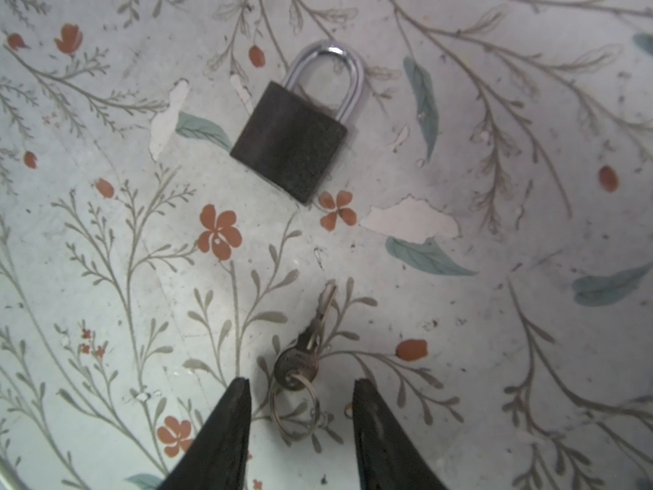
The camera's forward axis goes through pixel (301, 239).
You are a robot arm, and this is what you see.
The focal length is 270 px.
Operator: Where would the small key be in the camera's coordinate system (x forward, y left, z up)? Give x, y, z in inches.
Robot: (4.0, 0.1, -1.7)
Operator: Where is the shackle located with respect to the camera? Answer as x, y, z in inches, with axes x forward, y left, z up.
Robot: (4.0, -0.4, 2.6)
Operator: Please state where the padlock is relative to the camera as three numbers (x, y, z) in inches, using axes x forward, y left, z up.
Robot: (3.6, 0.2, 1.2)
